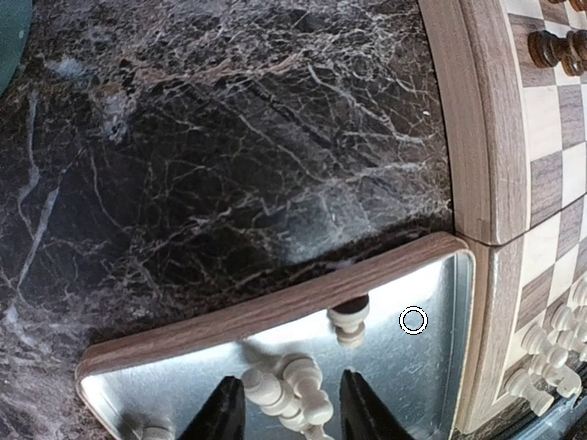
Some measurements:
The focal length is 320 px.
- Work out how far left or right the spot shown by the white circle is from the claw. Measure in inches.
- right 2.2in
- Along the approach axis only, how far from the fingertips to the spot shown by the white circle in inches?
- 1.6in
